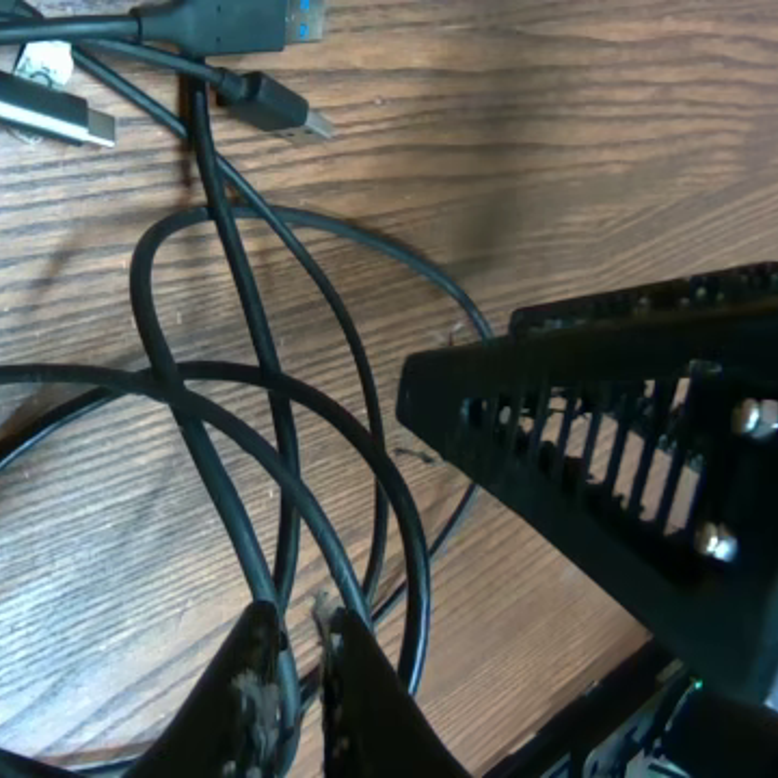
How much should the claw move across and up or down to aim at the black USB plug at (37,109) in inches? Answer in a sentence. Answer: To center the black USB plug at (37,109) on the tool axis, the gripper moves 2.2 inches to the left and 2.4 inches up.
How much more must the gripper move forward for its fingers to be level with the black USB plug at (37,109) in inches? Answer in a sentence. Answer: The remaining forward travel before the fingers are even with the black USB plug at (37,109) is 3.4 inches.
